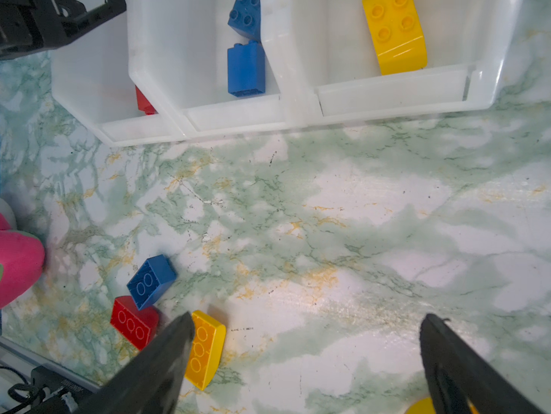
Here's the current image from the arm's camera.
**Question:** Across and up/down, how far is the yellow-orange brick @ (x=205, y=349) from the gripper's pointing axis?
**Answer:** Left by 9.4cm and down by 16.1cm.

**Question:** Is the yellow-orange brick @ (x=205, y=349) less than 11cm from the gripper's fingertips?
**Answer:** No.

